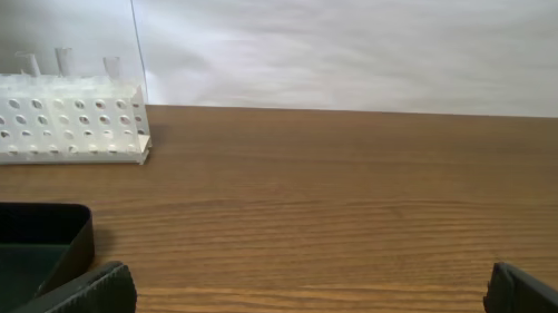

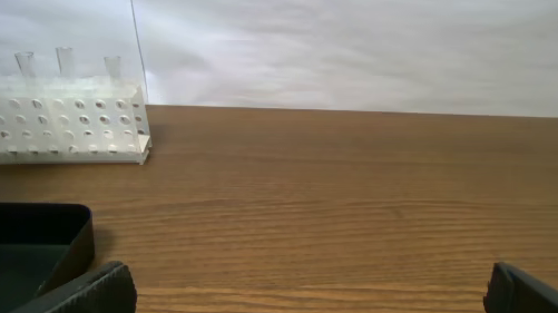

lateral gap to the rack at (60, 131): Left 30.8 centimetres
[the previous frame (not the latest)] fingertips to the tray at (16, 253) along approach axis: 13.8 centimetres
